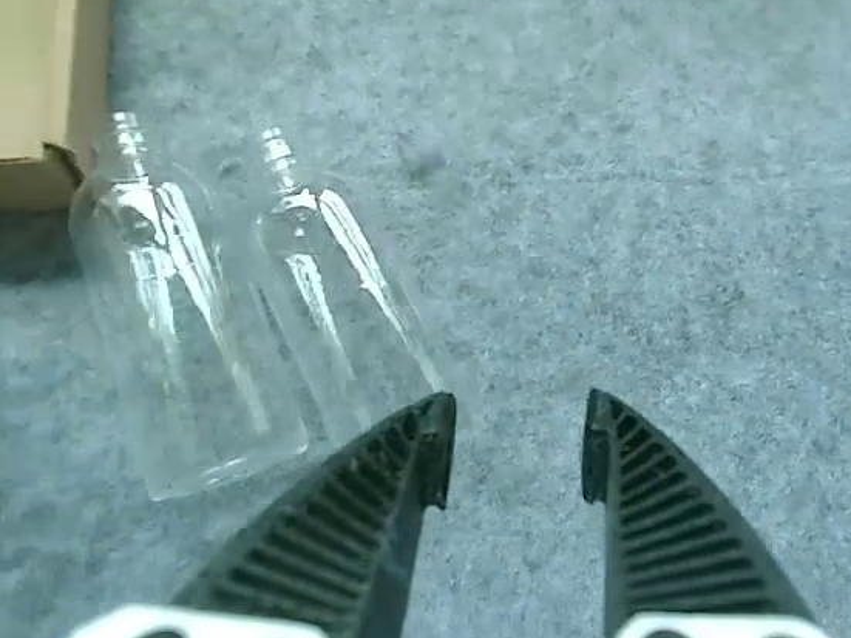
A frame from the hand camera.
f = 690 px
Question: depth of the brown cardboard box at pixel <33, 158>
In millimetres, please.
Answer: It's roughly 184 millimetres from the lens.

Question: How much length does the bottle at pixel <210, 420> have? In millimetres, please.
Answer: Estimated 113 millimetres.

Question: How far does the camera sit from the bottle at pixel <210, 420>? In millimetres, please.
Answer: Depth: 201 millimetres.

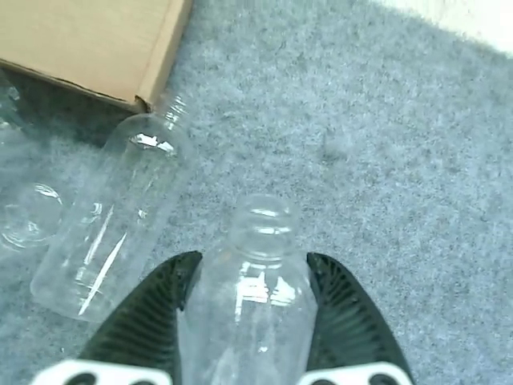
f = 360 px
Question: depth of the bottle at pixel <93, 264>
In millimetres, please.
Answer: It's roughly 189 millimetres from the lens.

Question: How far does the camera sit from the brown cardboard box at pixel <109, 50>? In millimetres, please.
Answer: Depth: 187 millimetres.

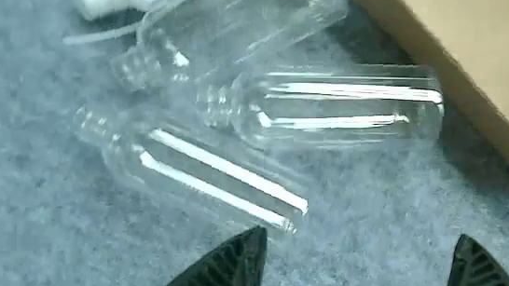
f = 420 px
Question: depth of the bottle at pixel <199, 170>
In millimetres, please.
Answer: It's roughly 217 millimetres from the lens.

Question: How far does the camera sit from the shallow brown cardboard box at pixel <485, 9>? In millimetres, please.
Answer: Depth: 225 millimetres.

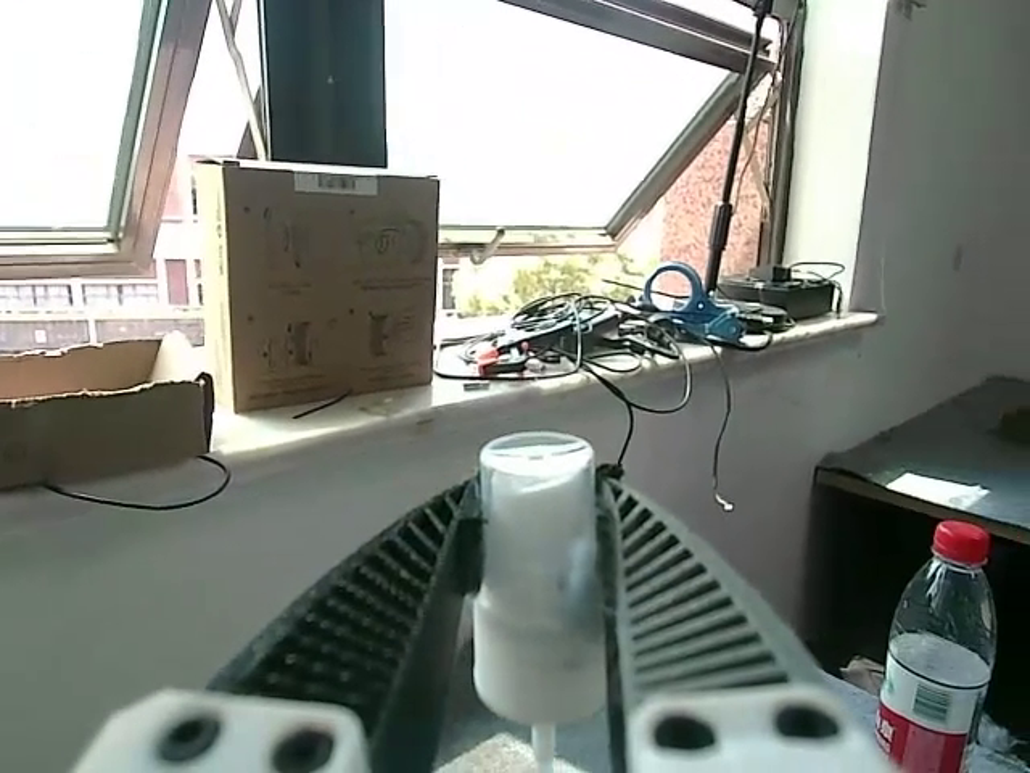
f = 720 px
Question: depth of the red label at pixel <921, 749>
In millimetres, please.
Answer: It's roughly 497 millimetres from the lens.

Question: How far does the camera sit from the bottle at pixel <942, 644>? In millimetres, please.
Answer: Depth: 485 millimetres.

